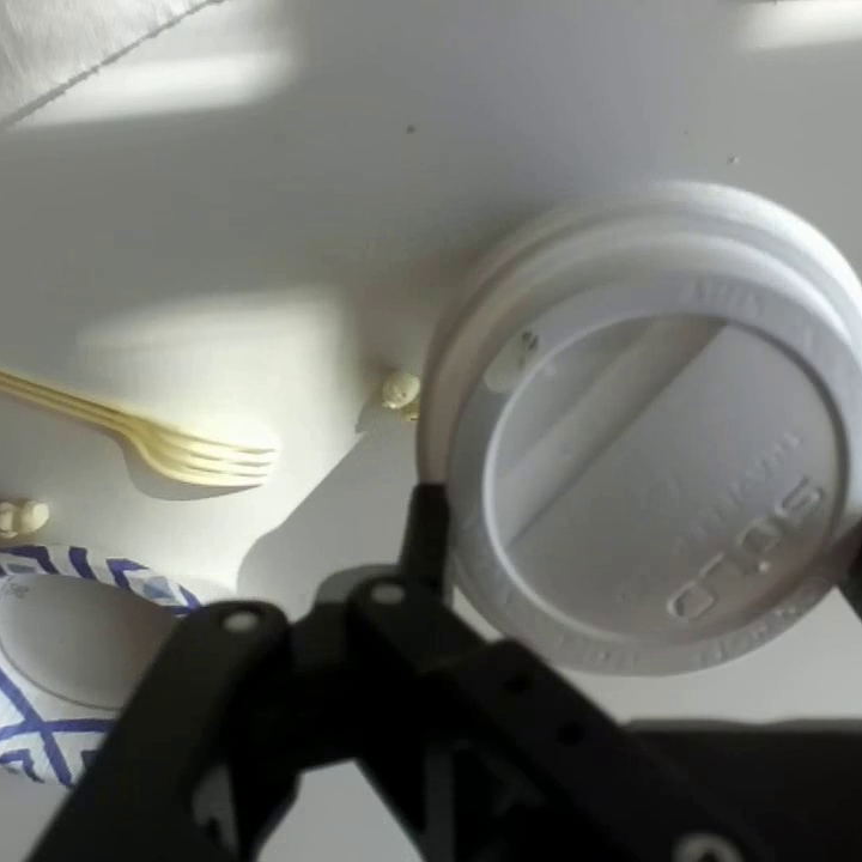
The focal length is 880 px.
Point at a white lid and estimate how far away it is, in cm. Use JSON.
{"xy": [659, 454], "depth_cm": 15.2}
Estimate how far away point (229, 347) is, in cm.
34.4
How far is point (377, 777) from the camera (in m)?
0.118
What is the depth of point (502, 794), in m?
0.086
